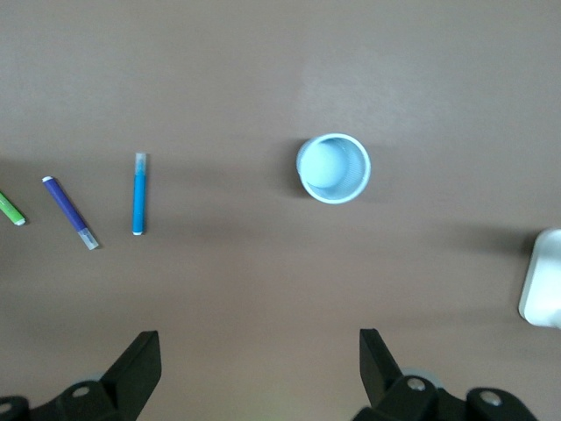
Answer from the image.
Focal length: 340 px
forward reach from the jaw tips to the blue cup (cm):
36.8
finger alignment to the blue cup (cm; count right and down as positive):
(9.3, -8.6)
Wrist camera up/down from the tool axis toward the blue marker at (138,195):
up
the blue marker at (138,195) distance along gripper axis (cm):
37.3
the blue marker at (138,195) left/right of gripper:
left
